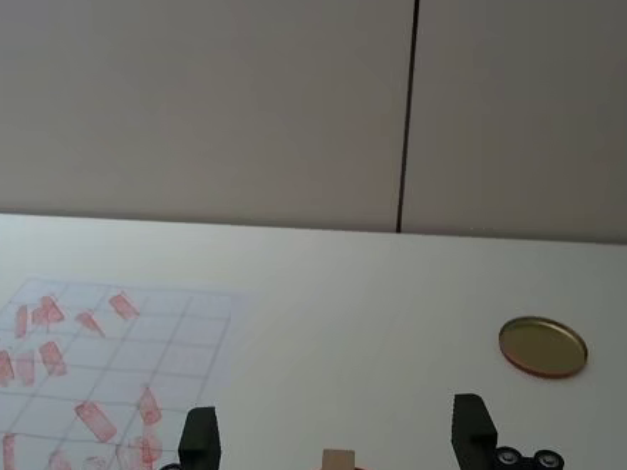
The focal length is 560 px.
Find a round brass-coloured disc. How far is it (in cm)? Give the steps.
Pixel: (545, 348)
Endpoints: (501, 333), (586, 361)
Size in the image = sqrt((586 - 501)^2 + (361 - 333)^2) = 89 px
True size: about 6.5 cm
Depth = focal length * true size / size in the image = 560 * 6.5 / 89 = 40.9 cm
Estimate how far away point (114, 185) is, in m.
0.571
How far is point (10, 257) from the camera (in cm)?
53.0
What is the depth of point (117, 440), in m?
0.371
